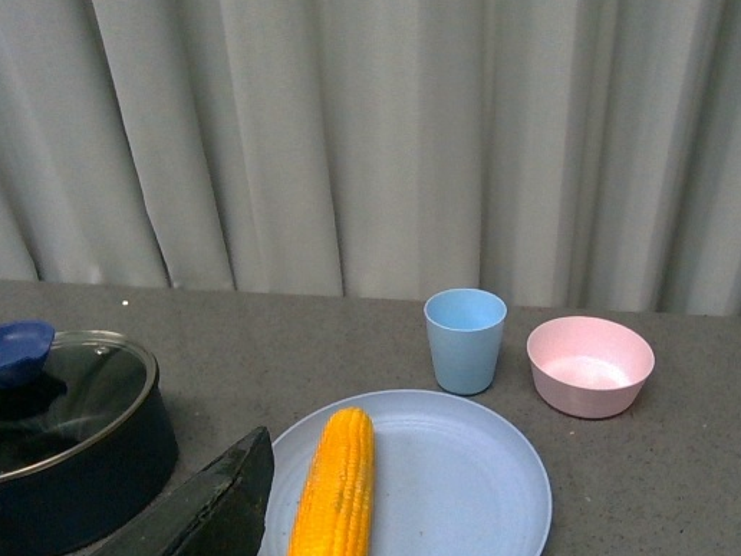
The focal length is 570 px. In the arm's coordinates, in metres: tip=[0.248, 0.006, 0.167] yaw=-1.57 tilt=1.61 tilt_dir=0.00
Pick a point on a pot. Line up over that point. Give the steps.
Pot: at (84, 448)
Going straight down, the gripper lands: below the picture
Offset right in the picture ≈ -0.255 m
Offset up in the picture ≈ 0.213 m
Picture right, in the arm's axes = (cos(yaw), sin(yaw)) = (cos(-1.57), sin(-1.57)) = (0.001, -1.000)
Picture up, in the arm's axes = (-sin(yaw), cos(yaw)) = (1.000, 0.001)
Move = offset right × picture right + offset up × picture up = -0.255 × (0.001, -1.000) + 0.213 × (1.000, 0.001) = (0.213, 0.255) m
New position = tip + move = (0.248, 0.006) + (0.213, 0.255) = (0.461, 0.261) m
Length of the move = √(0.213² + 0.255²) = 0.332 m
Already lined up (within 0.02 m)? 0.332 ≥ 0.02, so no
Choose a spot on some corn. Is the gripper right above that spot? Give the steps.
Corn: at (329, 539)
Going straight down, the gripper lands: below the picture
Offset right in the picture ≈ -0.088 m
Offset up in the picture ≈ 0.174 m
Picture right, in the arm's axes = (cos(yaw), sin(yaw)) = (cos(-1.57), sin(-1.57)) = (0.001, -1.000)
Picture up, in the arm's axes = (-sin(yaw), cos(yaw)) = (1.000, 0.001)
Move = offset right × picture right + offset up × picture up = -0.088 × (0.001, -1.000) + 0.174 × (1.000, 0.001) = (0.174, 0.088) m
New position = tip + move = (0.248, 0.006) + (0.174, 0.088) = (0.422, 0.094) m
Length of the move = √(0.174² + 0.088²) = 0.195 m
Lined up (within 0.02 m)? 0.195 ≥ 0.02, so no
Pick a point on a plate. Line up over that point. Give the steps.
Plate: at (464, 492)
Going straight down, the gripper lands: below the picture
Offset right in the picture ≈ -0.002 m
Offset up in the picture ≈ 0.254 m
Picture right, in the arm's axes = (cos(yaw), sin(yaw)) = (cos(-1.57), sin(-1.57)) = (0.001, -1.000)
Picture up, in the arm's axes = (-sin(yaw), cos(yaw)) = (1.000, 0.001)
Move = offset right × picture right + offset up × picture up = -0.002 × (0.001, -1.000) + 0.254 × (1.000, 0.001) = (0.254, 0.002) m
New position = tip + move = (0.248, 0.006) + (0.254, 0.002) = (0.502, 0.008) m
Length of the move = √(0.254² + 0.002²) = 0.254 m
Already lined up (within 0.02 m)? 0.254 ≥ 0.02, so no
